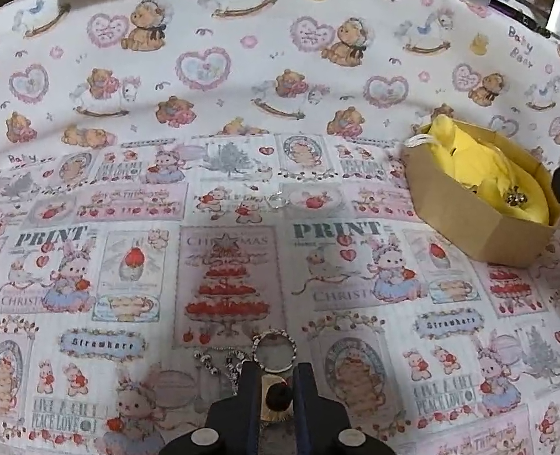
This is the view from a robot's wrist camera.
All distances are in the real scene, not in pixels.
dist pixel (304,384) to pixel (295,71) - 201 millimetres
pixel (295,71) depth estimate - 221 millimetres
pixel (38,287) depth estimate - 150 millimetres
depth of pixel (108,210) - 193 millimetres
